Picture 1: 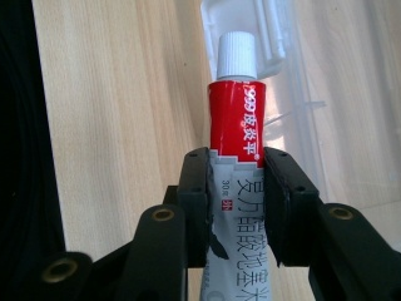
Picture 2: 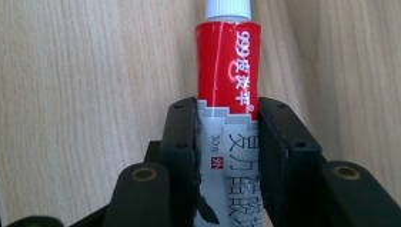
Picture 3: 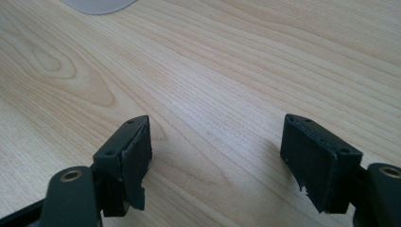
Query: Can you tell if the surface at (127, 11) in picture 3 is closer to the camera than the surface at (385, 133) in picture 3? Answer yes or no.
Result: No.
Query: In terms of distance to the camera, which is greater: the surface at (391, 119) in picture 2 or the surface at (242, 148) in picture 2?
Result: The surface at (391, 119) in picture 2.
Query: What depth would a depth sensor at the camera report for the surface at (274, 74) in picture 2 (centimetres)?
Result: Approximately 11.0 cm.
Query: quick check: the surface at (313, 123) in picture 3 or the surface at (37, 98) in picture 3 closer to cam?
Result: The surface at (313, 123) in picture 3.
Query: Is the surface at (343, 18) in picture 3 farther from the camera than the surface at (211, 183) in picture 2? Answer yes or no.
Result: Yes.
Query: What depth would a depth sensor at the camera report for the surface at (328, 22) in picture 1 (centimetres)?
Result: Approximately 27.3 cm.
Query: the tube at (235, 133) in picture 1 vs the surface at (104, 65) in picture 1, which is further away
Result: The surface at (104, 65) in picture 1.
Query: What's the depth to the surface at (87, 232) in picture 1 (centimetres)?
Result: Approximately 22.3 cm.
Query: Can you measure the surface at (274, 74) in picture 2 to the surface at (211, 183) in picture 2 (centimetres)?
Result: Approximately 4.8 cm.
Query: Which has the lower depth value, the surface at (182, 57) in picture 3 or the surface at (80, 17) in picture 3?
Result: The surface at (182, 57) in picture 3.
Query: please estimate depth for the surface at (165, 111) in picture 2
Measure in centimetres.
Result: Approximately 11.1 cm.
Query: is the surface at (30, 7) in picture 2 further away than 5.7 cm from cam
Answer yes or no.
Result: Yes.
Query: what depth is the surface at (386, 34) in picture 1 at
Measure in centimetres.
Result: Approximately 28.3 cm.
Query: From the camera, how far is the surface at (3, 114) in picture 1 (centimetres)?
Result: Approximately 23.1 cm.
